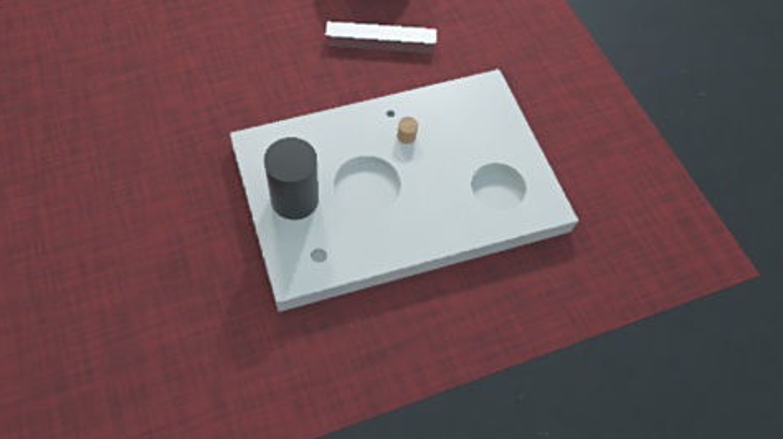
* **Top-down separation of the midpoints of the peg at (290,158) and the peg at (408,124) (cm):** 8.5 cm
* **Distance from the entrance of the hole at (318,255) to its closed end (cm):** 0.5 cm
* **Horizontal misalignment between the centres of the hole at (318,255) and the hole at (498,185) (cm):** 12.1 cm
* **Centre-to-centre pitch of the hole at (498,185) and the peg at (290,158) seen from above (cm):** 12.6 cm
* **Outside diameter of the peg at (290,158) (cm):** 3.0 cm
